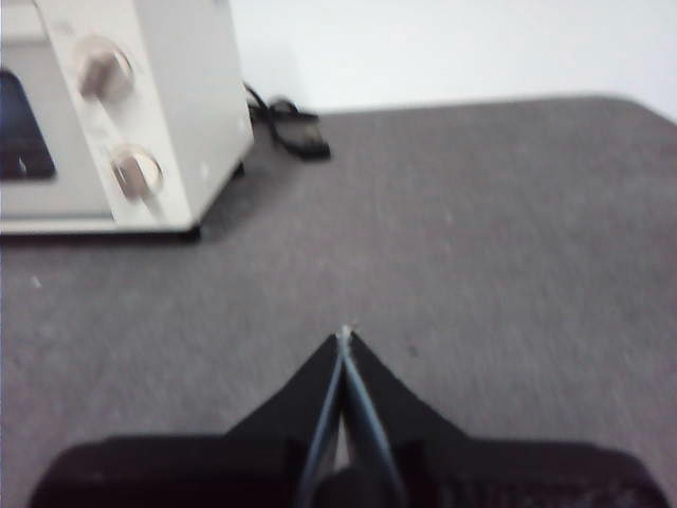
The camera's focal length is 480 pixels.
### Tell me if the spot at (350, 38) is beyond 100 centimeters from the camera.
Nope

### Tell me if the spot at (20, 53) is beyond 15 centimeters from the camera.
Yep

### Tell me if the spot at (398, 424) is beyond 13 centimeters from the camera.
Nope

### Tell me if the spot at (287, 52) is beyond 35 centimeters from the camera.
Yep

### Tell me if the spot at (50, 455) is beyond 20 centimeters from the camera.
Yep

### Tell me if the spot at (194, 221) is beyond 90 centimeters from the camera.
Nope

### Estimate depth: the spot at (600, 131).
59.5 centimeters

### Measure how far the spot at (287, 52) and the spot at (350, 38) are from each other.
9.5 centimeters

